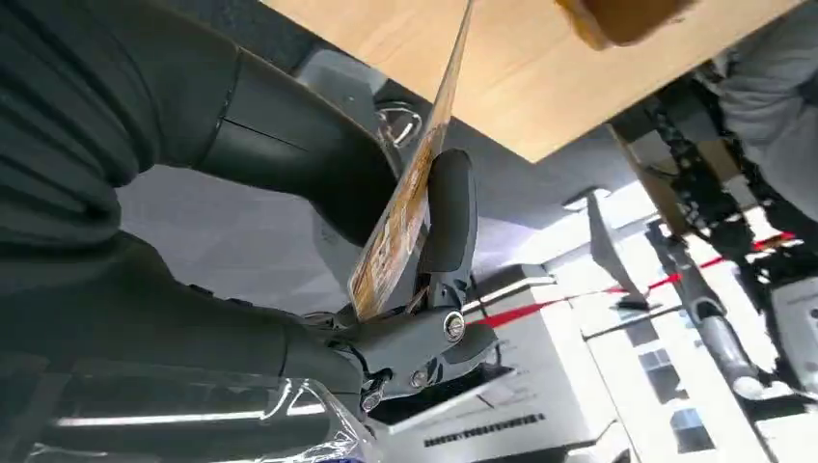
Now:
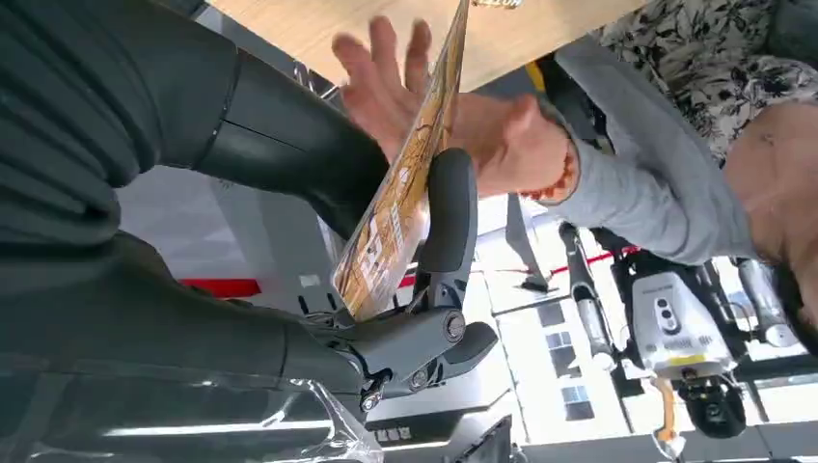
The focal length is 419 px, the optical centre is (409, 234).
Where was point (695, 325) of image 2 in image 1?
out of view
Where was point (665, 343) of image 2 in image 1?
out of view
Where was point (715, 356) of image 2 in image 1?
out of view
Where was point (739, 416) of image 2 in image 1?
out of view
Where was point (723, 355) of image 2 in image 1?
out of view
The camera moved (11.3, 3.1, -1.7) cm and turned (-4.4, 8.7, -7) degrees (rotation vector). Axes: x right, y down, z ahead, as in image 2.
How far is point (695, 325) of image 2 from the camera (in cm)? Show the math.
In image 1: out of view, so can't triangulate
Depth ≈ 146.8 cm
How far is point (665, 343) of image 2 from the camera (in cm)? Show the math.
In image 1: out of view, so can't triangulate
Depth ≈ 151.4 cm
